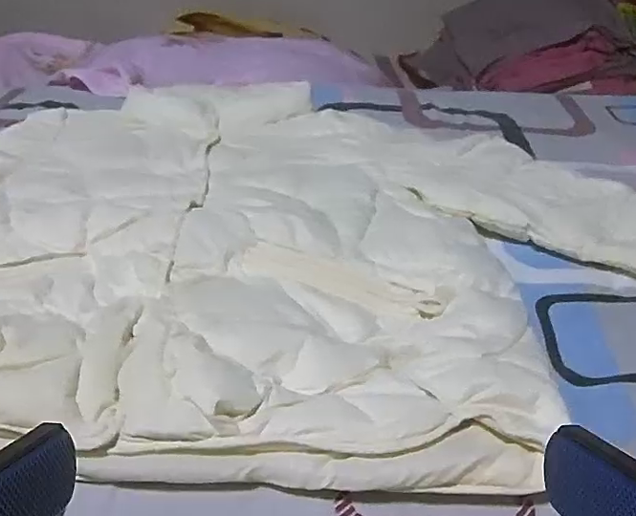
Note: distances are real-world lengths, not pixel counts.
Checking: how far is point 18,97 from point 92,204?
Looks like 45.5cm.
Report the depth difference of point 18,97 with respect to point 427,153.
It's 23.5cm farther away.
Depth estimate for point 92,204, please.
The camera is 60.0cm from point 92,204.
Work out whether point 318,130 or point 437,466 is the more distant one.
Point 318,130 is further away.
Estimate the camera's range to point 144,356.
That's 39.8cm.
Now find how far point 318,130 is from point 427,153.
Roughly 13.1cm in a straight line.
